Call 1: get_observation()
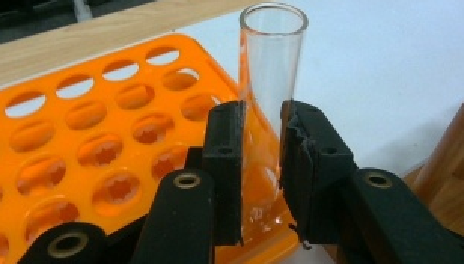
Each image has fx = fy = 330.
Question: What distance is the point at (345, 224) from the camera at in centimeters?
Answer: 8

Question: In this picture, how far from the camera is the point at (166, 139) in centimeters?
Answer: 13

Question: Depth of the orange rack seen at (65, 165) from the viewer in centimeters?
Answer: 13

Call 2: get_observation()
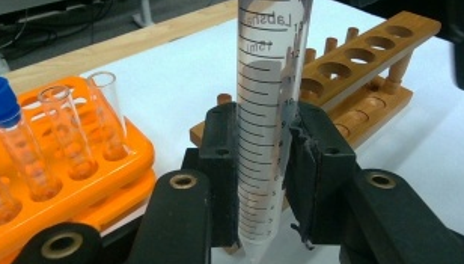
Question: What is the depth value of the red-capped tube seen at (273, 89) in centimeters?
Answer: 7

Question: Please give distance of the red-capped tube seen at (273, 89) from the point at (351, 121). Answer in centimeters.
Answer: 23

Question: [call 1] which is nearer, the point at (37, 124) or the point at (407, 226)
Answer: point at (407, 226)

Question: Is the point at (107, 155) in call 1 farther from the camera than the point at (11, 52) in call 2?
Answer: No

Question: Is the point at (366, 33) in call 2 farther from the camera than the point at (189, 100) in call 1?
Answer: Yes

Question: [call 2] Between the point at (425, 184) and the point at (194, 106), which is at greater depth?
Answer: point at (194, 106)

